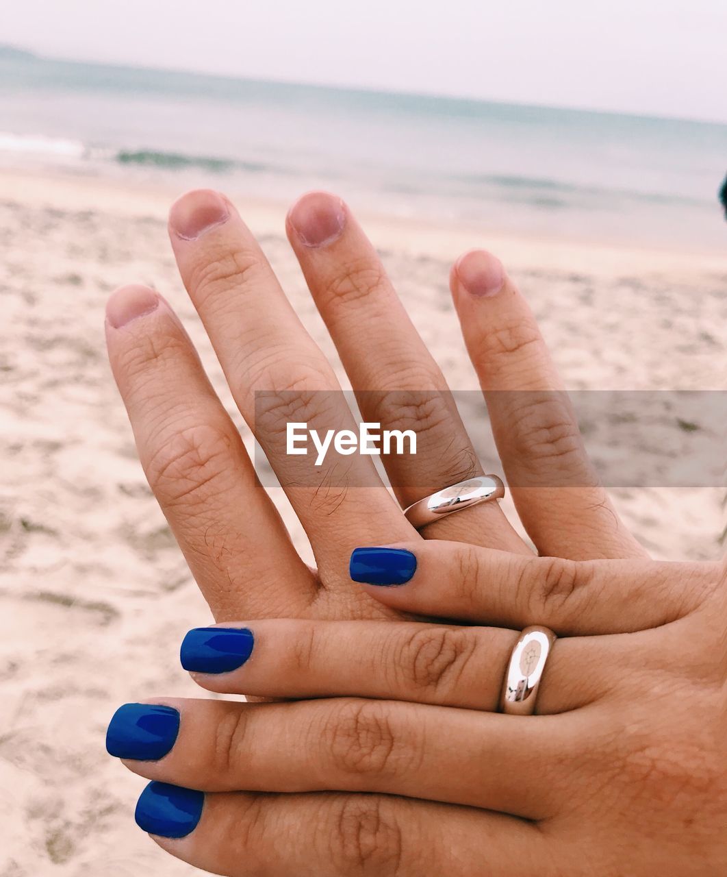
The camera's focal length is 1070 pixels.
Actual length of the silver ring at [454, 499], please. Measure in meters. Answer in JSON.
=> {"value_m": 0.021}
